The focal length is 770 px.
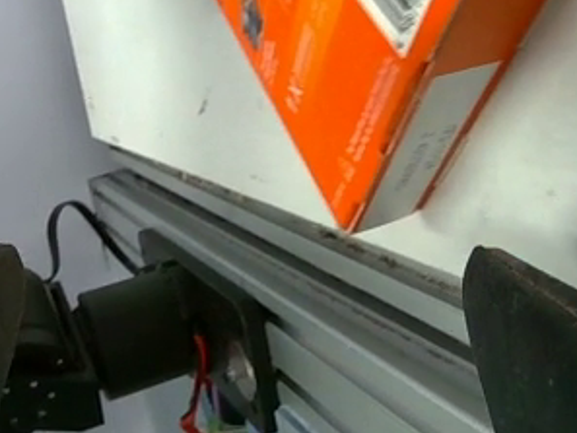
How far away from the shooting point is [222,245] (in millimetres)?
408

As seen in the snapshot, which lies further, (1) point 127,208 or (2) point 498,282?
(1) point 127,208

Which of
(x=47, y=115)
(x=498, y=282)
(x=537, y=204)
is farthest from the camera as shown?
(x=47, y=115)

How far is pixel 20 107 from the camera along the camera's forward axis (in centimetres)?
66.1

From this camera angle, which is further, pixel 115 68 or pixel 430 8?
pixel 115 68

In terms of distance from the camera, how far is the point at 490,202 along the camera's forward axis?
0.586ft

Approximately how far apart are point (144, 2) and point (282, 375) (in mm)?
205

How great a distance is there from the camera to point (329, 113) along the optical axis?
18.3 cm

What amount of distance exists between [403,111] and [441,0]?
29 mm

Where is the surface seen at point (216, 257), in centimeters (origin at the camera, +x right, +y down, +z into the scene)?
(-3.7, 2.0, 39.4)

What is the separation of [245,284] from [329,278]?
0.237 ft

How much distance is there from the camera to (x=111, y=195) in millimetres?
623

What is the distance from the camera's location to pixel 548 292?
0.119m

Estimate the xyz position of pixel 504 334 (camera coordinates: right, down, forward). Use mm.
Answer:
(36, 20, 132)

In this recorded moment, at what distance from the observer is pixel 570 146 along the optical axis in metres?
0.151

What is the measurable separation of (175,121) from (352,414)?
18.4 cm

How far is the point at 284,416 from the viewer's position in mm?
356

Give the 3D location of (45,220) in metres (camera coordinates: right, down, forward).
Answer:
(-0.221, 0.003, 0.687)

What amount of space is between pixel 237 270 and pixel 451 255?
7.21 inches

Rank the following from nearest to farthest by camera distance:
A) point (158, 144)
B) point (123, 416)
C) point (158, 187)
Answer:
point (158, 144) → point (158, 187) → point (123, 416)

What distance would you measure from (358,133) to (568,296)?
0.228 feet

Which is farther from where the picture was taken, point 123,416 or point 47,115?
point 123,416

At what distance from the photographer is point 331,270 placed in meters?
0.291
